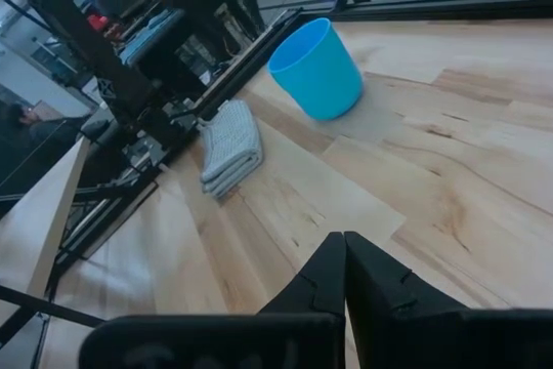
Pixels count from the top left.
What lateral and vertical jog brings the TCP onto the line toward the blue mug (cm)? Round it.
Just 1 centimeter to the left and 5 centimeters up.

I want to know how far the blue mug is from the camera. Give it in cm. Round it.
Looks like 35 centimeters.

